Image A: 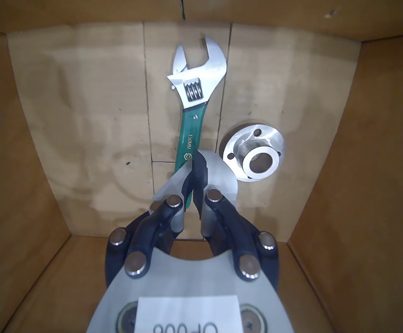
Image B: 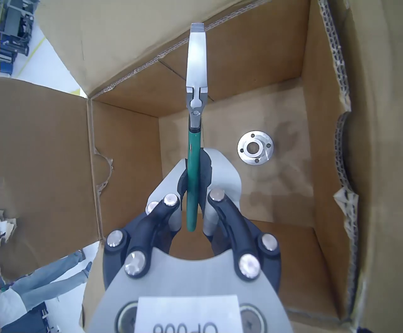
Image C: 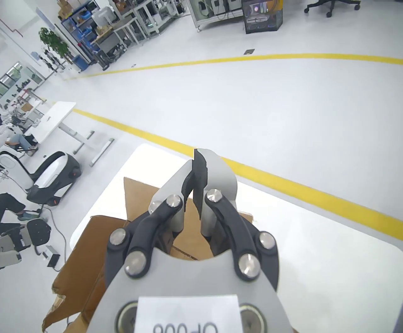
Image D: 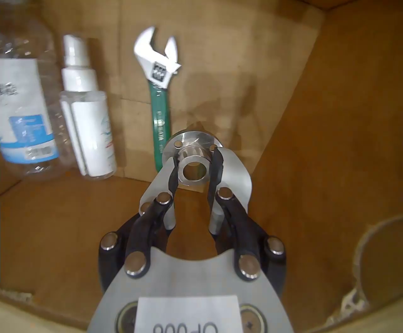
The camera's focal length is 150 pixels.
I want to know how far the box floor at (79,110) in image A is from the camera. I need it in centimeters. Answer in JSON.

{"estimate_cm": 12.5}

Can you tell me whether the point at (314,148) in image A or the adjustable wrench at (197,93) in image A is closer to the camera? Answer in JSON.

{"estimate": "adjustable wrench at (197,93) in image A"}

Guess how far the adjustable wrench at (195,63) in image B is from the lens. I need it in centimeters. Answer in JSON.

{"estimate_cm": 8.8}

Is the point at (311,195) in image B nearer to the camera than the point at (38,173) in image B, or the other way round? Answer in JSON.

{"estimate": "point at (38,173) in image B"}

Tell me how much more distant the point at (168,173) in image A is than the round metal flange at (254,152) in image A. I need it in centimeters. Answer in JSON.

{"estimate_cm": 2.6}

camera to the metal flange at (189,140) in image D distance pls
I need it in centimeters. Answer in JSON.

{"estimate_cm": 13.0}

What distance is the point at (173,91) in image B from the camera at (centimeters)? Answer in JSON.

{"estimate_cm": 23.7}

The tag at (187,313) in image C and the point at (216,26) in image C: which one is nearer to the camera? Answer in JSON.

{"estimate": "tag at (187,313) in image C"}

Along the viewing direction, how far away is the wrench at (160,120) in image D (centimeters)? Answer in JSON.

{"estimate_cm": 16.0}

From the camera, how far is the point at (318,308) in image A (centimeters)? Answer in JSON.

{"estimate_cm": 13.2}

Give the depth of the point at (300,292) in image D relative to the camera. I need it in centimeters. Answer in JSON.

{"estimate_cm": 9.5}

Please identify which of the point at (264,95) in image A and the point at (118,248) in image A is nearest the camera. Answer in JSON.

{"estimate": "point at (118,248) in image A"}

